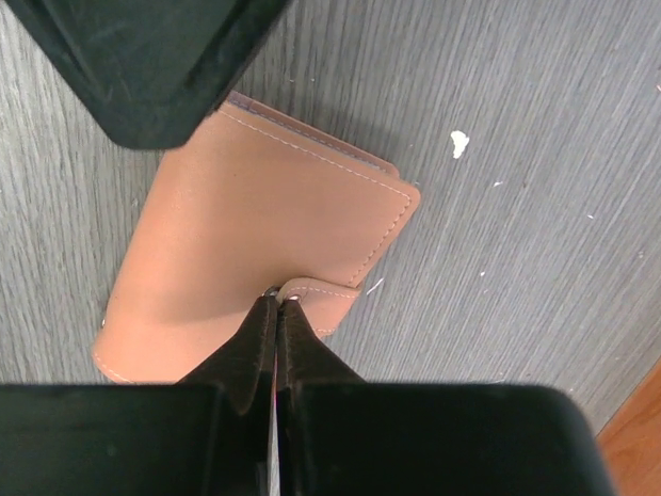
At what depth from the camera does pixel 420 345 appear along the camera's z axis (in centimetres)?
22.6

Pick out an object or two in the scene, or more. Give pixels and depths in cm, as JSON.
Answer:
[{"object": "wallet", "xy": [263, 229], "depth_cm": 13.4}]

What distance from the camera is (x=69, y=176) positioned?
5.08 inches

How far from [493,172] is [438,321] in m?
0.076

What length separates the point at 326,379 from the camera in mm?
82

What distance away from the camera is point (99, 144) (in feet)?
0.417

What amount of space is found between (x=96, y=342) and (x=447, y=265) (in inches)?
5.53

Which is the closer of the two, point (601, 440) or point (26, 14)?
point (26, 14)

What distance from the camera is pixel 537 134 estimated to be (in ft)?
0.570

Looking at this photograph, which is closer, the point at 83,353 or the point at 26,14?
the point at 26,14

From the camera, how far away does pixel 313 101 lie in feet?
0.460

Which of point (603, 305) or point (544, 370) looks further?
point (544, 370)

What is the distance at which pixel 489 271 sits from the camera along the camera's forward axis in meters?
0.210

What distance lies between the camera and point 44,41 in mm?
53

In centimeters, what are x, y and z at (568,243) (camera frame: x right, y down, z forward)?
(10.5, -0.2, 21.5)

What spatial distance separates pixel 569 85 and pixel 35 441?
0.184 metres

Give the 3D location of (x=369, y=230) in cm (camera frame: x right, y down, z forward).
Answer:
(1.2, -0.5, 14.3)
